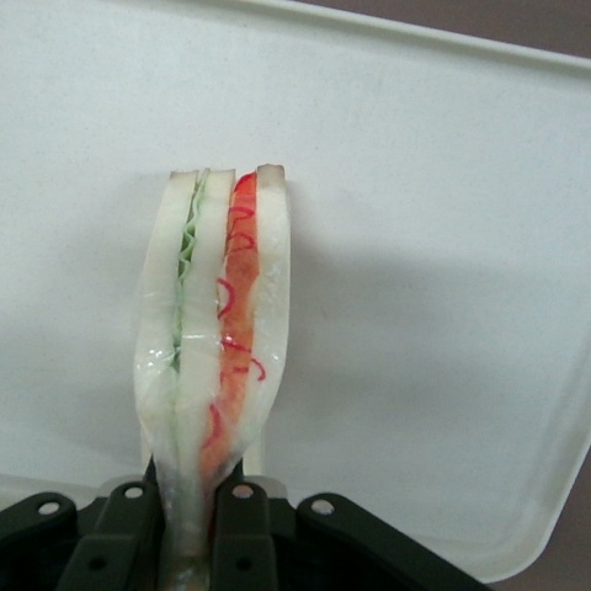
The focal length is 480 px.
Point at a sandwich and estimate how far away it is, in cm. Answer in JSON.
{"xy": [214, 369], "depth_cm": 13.1}
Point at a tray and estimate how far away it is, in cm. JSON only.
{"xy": [456, 246], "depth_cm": 22.4}
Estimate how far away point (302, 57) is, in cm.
20.1
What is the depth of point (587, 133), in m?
0.209
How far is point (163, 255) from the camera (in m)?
0.152
